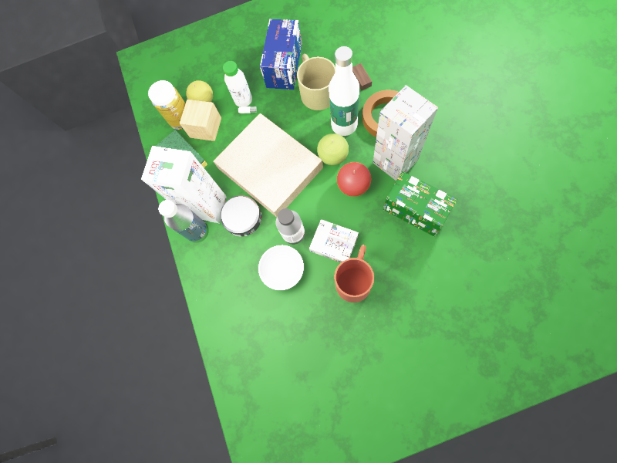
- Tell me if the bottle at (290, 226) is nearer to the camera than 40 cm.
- No.
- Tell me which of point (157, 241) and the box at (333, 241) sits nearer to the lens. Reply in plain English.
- That would be the box at (333, 241).
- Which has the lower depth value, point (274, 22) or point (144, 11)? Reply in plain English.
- Point (274, 22) is in front.
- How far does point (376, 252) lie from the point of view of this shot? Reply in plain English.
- I'd estimate 82.6 cm.
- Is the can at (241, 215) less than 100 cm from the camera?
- Yes.
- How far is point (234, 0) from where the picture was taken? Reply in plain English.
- I'd estimate 206.2 cm.
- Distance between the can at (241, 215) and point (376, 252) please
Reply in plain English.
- Straight line: 29.6 cm.
